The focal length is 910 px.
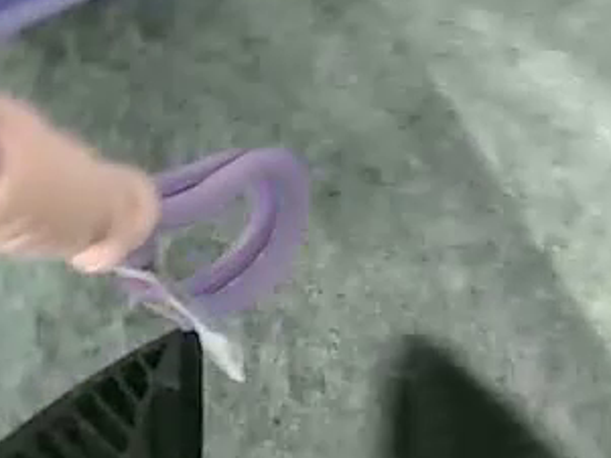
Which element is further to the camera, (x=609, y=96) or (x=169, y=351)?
(x=609, y=96)

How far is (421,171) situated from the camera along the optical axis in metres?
0.235

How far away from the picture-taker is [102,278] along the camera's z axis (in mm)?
242

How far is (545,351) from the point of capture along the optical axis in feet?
0.741

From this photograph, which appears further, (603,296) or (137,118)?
(137,118)

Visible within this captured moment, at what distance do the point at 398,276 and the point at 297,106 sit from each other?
0.172 ft

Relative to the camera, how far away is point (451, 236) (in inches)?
9.13

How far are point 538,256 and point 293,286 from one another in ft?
0.203

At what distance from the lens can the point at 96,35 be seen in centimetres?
25.2

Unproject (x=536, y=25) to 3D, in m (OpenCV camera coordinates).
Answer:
(0.059, -0.052, 0.235)

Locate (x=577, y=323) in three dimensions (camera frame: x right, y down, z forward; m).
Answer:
(0.066, 0.023, 0.225)

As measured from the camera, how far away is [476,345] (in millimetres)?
228

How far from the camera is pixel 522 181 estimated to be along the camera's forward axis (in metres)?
0.231

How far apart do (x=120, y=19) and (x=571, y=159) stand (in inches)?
4.96

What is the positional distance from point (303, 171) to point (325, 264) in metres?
0.025

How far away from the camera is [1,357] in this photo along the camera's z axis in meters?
0.244
